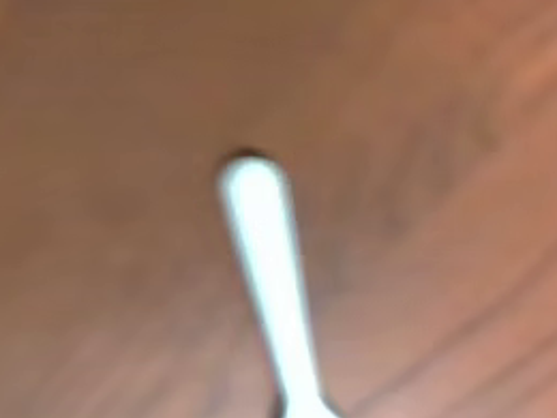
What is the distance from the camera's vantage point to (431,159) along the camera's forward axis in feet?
1.017

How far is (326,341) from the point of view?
0.995 ft

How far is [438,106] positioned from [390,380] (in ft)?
0.387

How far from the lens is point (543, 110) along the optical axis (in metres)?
0.318

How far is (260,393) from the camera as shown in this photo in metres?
0.299

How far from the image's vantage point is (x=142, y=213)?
289mm

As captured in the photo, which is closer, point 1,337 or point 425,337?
point 1,337

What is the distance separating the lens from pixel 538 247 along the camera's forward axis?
31.9cm

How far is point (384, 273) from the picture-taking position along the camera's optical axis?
1.009ft

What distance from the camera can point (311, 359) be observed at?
30.1 centimetres

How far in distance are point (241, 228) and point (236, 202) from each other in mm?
11

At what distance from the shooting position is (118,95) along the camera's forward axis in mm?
286

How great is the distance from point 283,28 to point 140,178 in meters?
0.086

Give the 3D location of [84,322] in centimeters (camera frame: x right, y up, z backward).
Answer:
(-8.2, -4.8, -28.5)

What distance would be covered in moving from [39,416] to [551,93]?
10.09 inches

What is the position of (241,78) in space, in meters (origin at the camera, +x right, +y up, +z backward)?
(-0.017, 0.054, -0.295)

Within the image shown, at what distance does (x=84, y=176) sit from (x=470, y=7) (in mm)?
175

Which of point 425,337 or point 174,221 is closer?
point 174,221

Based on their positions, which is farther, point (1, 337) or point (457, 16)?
point (457, 16)

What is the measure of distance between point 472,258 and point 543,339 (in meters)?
0.048

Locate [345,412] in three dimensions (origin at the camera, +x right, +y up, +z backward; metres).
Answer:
(0.028, -0.088, -0.305)
